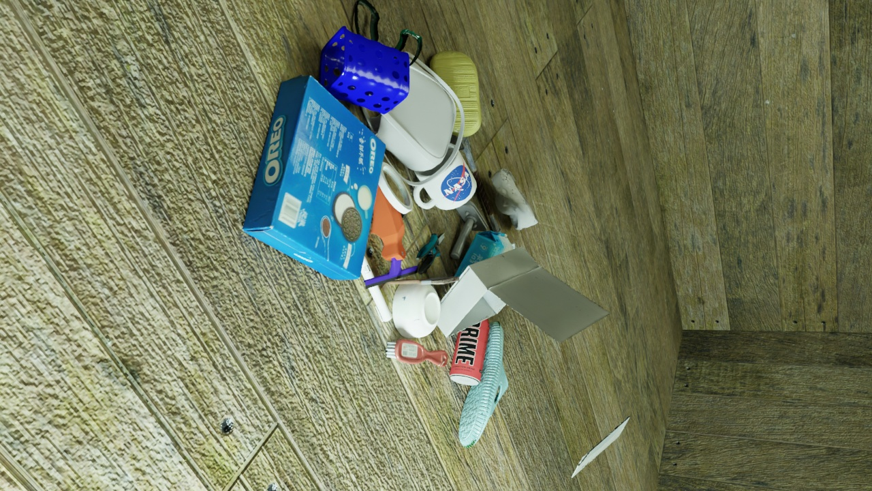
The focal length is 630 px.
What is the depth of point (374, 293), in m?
1.024
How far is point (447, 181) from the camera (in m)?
1.138
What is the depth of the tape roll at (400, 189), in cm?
103.4
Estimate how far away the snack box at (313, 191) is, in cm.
90.8
